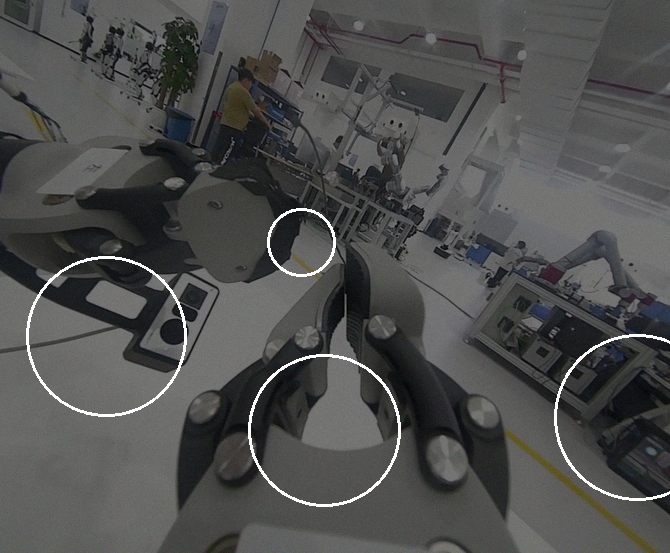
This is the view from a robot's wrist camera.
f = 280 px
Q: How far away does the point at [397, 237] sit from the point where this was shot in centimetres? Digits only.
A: 477
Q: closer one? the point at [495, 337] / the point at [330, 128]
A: point at [495, 337]
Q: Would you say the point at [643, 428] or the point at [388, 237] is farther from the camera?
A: point at [388, 237]
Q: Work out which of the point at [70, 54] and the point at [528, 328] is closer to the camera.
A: point at [528, 328]
